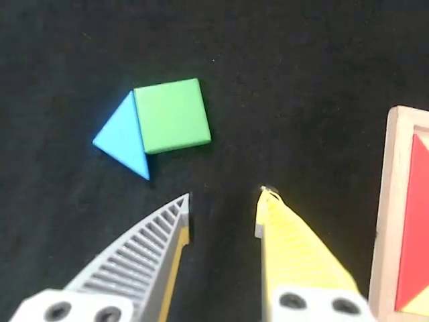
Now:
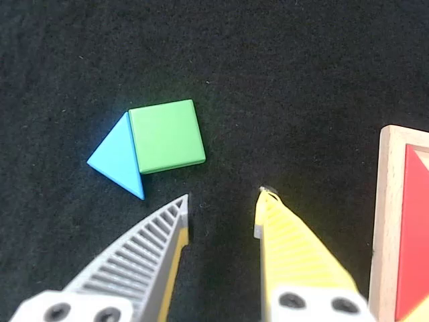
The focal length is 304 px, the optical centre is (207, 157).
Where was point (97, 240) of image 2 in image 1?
[103, 219]
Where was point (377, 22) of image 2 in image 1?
[388, 1]
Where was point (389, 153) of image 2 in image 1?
[396, 136]
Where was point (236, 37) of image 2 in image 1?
[243, 16]
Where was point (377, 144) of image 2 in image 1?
[384, 127]
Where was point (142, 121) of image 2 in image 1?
[147, 101]
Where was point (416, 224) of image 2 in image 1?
[421, 207]
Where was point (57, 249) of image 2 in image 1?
[64, 227]
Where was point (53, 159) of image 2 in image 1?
[60, 139]
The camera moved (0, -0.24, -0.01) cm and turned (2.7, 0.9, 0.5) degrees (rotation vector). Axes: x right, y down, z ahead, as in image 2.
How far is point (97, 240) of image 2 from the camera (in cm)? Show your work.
In image 1: (103, 219)
Lens distortion: small
With the camera's turn undone = (103, 219) rotated by (-2.7, -0.9, -0.5) degrees = (97, 235)
Parallax in y = 235 − 240 = -5 px, too small to triangulate
Depth ≈ 15.4 cm
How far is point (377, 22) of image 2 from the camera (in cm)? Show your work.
In image 1: (388, 1)
Lens distortion: small
With the camera's turn undone = (388, 1) rotated by (-2.7, -0.9, -0.5) degrees = (376, 18)
Parallax in y = 18 − 22 = -4 px, too small to triangulate
Depth ≈ 19.8 cm
